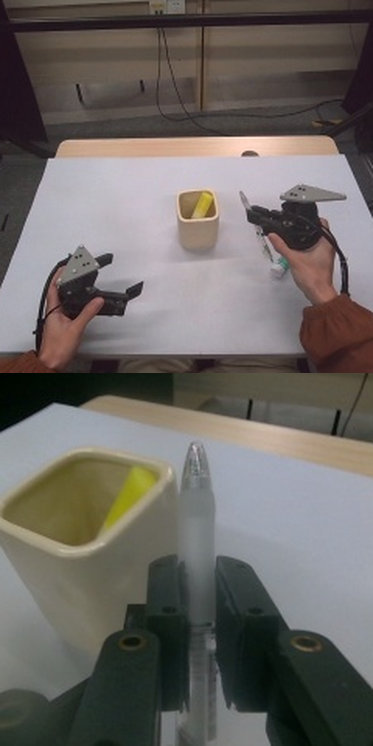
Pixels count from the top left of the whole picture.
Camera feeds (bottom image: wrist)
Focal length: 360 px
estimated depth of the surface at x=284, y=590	25.9 cm.
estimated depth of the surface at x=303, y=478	35.2 cm.
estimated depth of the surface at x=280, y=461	37.7 cm.
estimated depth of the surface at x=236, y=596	8.0 cm.
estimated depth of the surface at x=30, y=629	25.4 cm.
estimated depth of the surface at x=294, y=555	28.1 cm.
